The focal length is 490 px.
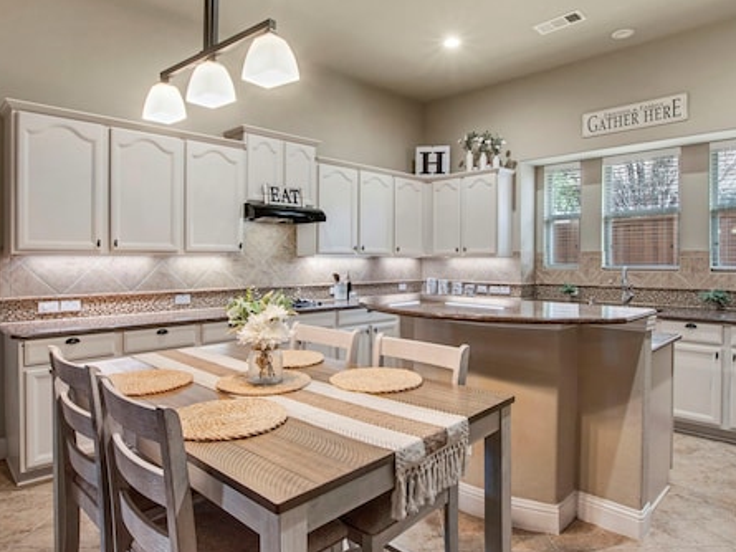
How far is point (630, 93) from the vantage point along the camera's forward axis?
14.4 feet

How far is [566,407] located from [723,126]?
3.02m

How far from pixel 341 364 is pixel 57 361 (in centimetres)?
112

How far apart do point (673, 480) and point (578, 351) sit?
1.25 meters

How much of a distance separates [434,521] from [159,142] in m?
3.12

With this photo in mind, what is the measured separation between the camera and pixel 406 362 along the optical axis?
296 centimetres

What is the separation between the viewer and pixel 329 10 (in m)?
3.84

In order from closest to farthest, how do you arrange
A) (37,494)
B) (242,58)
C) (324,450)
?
(324,450), (37,494), (242,58)

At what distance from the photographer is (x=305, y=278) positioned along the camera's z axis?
16.5 feet

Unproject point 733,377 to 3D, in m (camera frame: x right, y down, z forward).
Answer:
(2.66, 0.74, 3.52)

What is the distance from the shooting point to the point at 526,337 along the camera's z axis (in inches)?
96.7

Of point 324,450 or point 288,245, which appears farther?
point 288,245

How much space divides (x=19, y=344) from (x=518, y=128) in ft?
15.7

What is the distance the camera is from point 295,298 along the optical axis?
488 centimetres

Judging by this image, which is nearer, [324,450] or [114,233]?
[324,450]

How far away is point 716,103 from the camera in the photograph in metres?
3.90

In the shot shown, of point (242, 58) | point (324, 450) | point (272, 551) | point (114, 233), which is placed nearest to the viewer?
point (272, 551)

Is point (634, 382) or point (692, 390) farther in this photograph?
point (692, 390)

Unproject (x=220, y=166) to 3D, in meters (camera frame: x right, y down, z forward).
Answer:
(-1.19, -0.90, 3.95)

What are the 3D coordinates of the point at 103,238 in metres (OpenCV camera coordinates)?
(-1.82, -0.26, 3.38)

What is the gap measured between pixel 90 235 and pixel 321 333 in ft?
6.32

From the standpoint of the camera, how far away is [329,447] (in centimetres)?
131

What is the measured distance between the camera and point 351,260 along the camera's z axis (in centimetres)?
546
